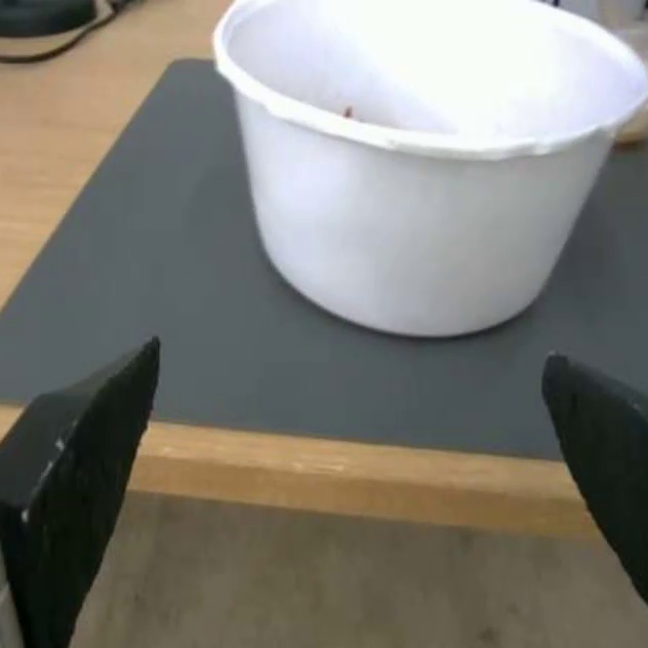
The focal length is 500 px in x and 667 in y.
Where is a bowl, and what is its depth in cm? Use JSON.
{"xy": [426, 234], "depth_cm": 22.1}
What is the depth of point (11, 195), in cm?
34.6
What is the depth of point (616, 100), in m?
0.257
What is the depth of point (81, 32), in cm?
56.4
